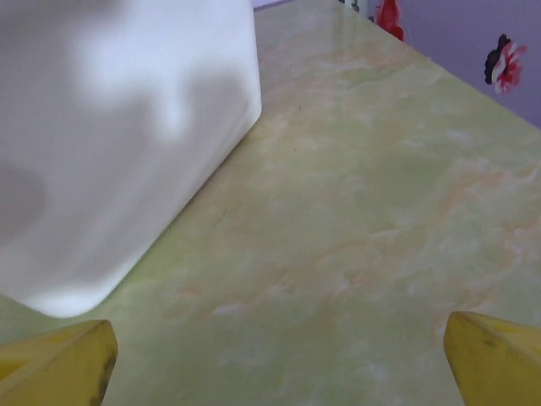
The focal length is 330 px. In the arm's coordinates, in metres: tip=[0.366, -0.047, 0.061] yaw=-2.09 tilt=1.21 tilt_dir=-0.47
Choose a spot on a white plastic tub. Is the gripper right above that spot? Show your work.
White plastic tub: at (127, 127)
Where the gripper would land: (296, 383)
Error right in the picture ≈ -0.057 m
Error up in the picture ≈ 0.078 m
Picture right, in the arm's axes = (cos(yaw), sin(yaw)) = (cos(-2.09), sin(-2.09)) = (-0.496, -0.868)
Picture up, in the arm's axes = (-sin(yaw), cos(yaw)) = (0.868, -0.496)
Move = error right × picture right + error up × picture up = -0.057 × (-0.496, -0.868) + 0.078 × (0.868, -0.496) = (0.096, 0.011) m
New position = tip + move = (0.366, -0.047) + (0.096, 0.011) = (0.462, -0.036) m
Length of the move = √(0.096² + 0.011²) = 0.097 m
Lined up (within 0.02 m)? 0.097 ≥ 0.02, so no
